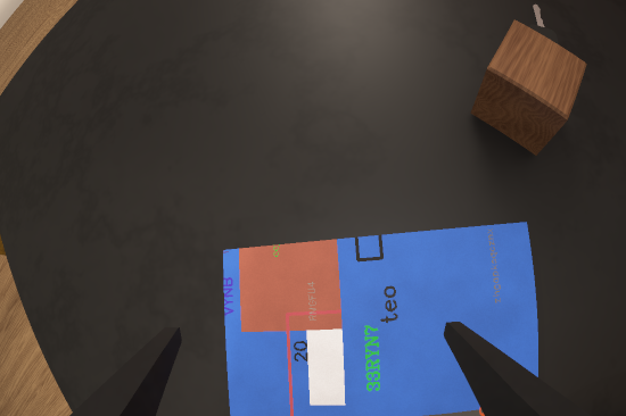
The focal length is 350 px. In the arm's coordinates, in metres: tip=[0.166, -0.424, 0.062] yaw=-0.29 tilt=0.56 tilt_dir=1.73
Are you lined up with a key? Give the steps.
Key: pixel (541, 25)
Going straight down, the gripper lands at: (335, 326)
Error right in the picture ≈ 0.178 m
Error up in the picture ≈ 0.213 m
Picture right, in the arm's axes = (cos(yaw), sin(yaw)) = (cos(-0.29), sin(-0.29)) = (0.958, -0.286)
Picture up, in the arm's axes = (-sin(yaw), cos(yaw)) = (0.286, 0.958)
Move = error right * picture right + error up * picture up = 0.178 * (0.958, -0.286) + 0.213 * (0.286, 0.958) = (0.231, 0.153) m
Target = tip + move = (0.166, -0.424) + (0.231, 0.153) = (0.397, -0.271) m
Length of the move = sqrt(0.231^2 + 0.153^2) = 0.277 m
Lined up (within 0.02 m)? 0.277 >= 0.02, so no
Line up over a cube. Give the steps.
Cube: pixel (528, 88)
Going straight down, the gripper lands at: (335, 326)
Error right in the picture ≈ 0.114 m
Error up in the picture ≈ 0.115 m
Picture right, in the arm's axes = (cos(yaw), sin(yaw)) = (cos(-0.29), sin(-0.29)) = (0.958, -0.286)
Picture up, in the arm's axes = (-sin(yaw), cos(yaw)) = (0.286, 0.958)
Move = error right * picture right + error up * picture up = 0.114 * (0.958, -0.286) + 0.115 * (0.286, 0.958) = (0.142, 0.078) m
Target = tip + move = (0.166, -0.424) + (0.142, 0.078) = (0.308, -0.346) m
Length of the move = sqrt(0.142^2 + 0.078^2) = 0.162 m
Lined up before moving (within 0.02 m)? 0.162 >= 0.02, so no
